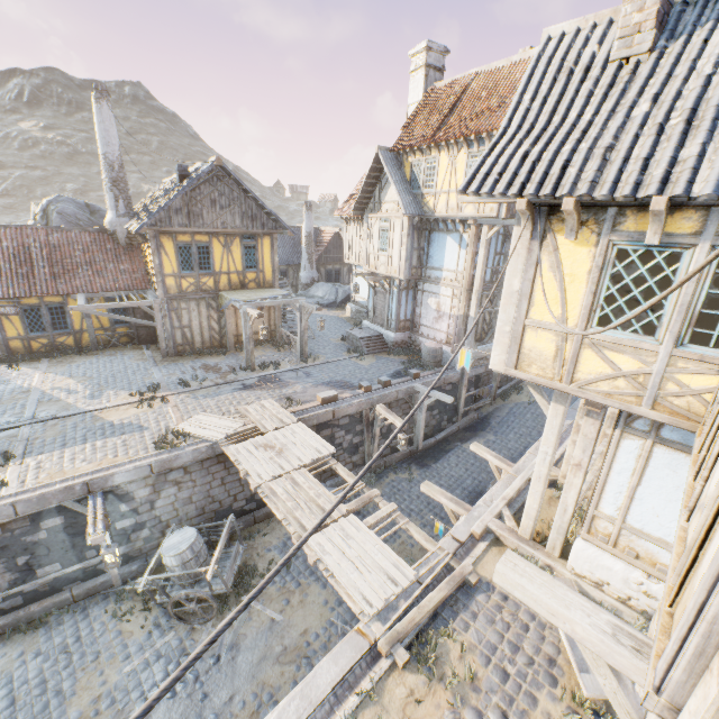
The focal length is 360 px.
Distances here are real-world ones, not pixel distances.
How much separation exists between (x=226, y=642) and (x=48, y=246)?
744 inches

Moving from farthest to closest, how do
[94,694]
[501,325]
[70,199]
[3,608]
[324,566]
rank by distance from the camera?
[70,199] → [3,608] → [94,694] → [324,566] → [501,325]

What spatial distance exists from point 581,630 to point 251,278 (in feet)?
61.5

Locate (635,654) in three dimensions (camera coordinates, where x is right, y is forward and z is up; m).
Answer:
(1.94, 2.53, -2.07)

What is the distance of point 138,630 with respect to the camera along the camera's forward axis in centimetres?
905

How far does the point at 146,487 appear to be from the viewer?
1034cm

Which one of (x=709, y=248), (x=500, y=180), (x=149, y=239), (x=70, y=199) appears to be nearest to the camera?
(x=709, y=248)

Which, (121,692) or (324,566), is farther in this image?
(121,692)

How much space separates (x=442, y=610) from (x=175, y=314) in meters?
16.3

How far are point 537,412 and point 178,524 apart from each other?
16.8 m

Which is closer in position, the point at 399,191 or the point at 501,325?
the point at 501,325

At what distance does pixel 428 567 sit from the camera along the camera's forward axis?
7.10m

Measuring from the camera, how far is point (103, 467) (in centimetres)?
973

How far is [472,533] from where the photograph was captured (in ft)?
26.4

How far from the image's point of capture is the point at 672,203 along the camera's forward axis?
4578 mm

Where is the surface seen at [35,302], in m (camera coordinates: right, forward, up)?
(-14.89, 16.52, 2.61)

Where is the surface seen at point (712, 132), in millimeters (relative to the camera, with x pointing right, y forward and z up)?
(4281, 4355, 2756)

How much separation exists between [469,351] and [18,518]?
11429 mm

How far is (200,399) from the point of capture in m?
13.8

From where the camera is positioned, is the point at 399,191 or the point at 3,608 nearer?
the point at 3,608

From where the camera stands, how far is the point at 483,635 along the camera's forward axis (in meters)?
6.16

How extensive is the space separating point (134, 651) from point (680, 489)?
12.0 meters

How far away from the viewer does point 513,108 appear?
6.38 meters
